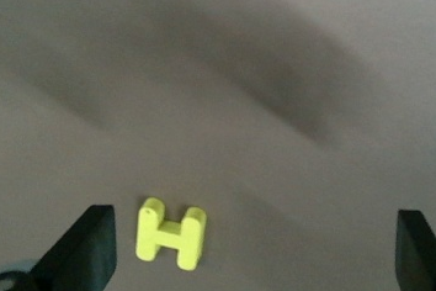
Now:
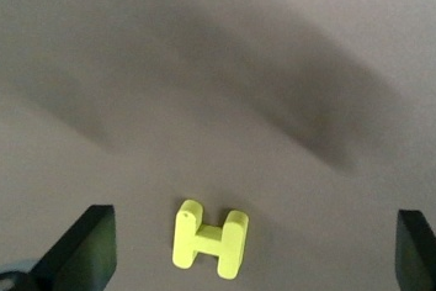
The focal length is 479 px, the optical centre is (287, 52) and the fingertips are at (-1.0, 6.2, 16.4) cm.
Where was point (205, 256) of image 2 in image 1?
[167, 249]
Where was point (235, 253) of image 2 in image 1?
[194, 246]
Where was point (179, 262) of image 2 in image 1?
[143, 254]
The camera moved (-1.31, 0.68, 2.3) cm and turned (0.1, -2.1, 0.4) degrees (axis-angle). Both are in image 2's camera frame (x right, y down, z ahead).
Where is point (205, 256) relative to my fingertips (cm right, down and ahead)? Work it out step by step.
In image 1: (167, 249)
Lens distortion: small, but the point shifts too little to triangulate reliably
Depth by eye ≈ 21.5 cm
Right of the camera = (x − centre x) × depth / focal length = (205 − 287) × 21.5 / 479 = -3.7 cm
Down from the camera = (y − centre y) × depth / focal length = (256 − 52) × 21.5 / 479 = 9.2 cm
Offset = (right, down, depth) − fingertips = (-3.7, 9.2, 21.5) − (-1.0, 6.2, 16.4) = (-2.7, 3.0, 5.1) cm
Would the fingertips close on that exact spot? no
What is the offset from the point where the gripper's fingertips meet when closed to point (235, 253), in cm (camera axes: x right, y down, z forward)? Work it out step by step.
In image 1: (194, 246)
Lens distortion: small
Corrected for the turn = (194, 246) rotated by (-0.1, 2.1, -0.4) degrees = (213, 246)
Shift in x = 213 − 235 = -22 px
Pixels from centre = 213 − 287 = -74 px
Depth = (focal length × move right − pixels from centre × move ahead) / shift = (479 × (-1.31) − (-74) × 2.3) / (-22) = (-627.49 − (-170.2)) / (-22) = -457.29 / (-22) = 20.8 cm
Right of the camera = (x − centre x) × depth / focal length = (235 − 287) × 20.8 / 479 = -2.3 cm
Down from the camera = (y − centre y) × depth / focal length = (253 − 52) × 20.8 / 479 = 8.7 cm
Offset = (right, down, depth) − fingertips = (-2.3, 8.7, 20.8) − (-1.0, 6.2, 16.4) = (-1.3, 2.5, 4.4) cm
Would the fingertips close on that exact spot? no
